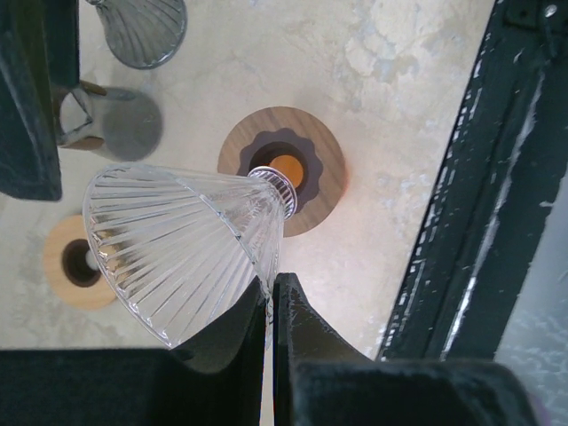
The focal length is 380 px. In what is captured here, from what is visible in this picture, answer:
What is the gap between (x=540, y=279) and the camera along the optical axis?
1.228ft

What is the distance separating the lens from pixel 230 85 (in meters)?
0.443

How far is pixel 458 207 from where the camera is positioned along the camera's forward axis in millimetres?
392

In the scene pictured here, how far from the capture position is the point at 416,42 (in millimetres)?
392

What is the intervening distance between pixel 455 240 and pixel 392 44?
0.217m

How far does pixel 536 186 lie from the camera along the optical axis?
1.207 feet

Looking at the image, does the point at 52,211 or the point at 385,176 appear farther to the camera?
the point at 52,211

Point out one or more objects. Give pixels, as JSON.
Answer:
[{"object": "clear glass dripper cone", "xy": [175, 249]}, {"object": "smoky-grey straight glass cup", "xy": [125, 124]}, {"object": "brown wood-grain ring", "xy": [319, 177]}]

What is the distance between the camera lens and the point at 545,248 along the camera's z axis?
1.217 feet

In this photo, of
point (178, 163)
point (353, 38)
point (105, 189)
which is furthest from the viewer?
point (178, 163)

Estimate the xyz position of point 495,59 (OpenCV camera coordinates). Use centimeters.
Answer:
(21.2, -15.3, 37.3)

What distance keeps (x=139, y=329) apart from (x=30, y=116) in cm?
45.8

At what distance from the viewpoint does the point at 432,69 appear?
0.391 metres

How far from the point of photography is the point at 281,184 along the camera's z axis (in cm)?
19.9

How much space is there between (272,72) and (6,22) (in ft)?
1.238

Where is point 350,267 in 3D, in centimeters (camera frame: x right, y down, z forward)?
(7.5, 6.2, 42.7)

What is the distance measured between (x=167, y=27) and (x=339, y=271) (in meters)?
0.347
